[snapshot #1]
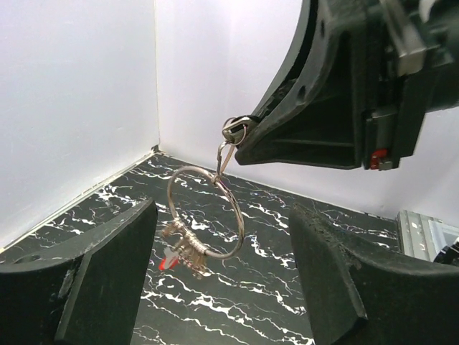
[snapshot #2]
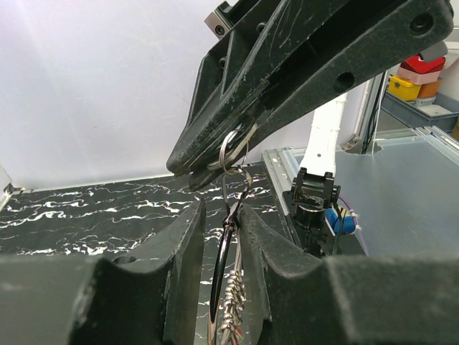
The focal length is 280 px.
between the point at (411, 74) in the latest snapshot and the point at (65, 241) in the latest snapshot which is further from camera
the point at (411, 74) in the latest snapshot
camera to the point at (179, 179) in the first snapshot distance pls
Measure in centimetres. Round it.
approx. 78 cm
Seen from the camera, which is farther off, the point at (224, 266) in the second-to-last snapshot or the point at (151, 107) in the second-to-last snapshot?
the point at (151, 107) in the second-to-last snapshot
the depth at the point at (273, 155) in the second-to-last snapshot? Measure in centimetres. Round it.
approx. 19 cm
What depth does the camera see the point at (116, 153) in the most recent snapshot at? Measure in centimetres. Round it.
approx. 79 cm
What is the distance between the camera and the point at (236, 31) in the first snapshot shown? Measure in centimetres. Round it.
approx. 68 cm
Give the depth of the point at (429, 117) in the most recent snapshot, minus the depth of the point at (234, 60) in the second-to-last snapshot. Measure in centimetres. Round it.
145 cm
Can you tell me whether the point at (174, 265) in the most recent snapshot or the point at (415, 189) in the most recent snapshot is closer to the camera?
the point at (174, 265) in the most recent snapshot
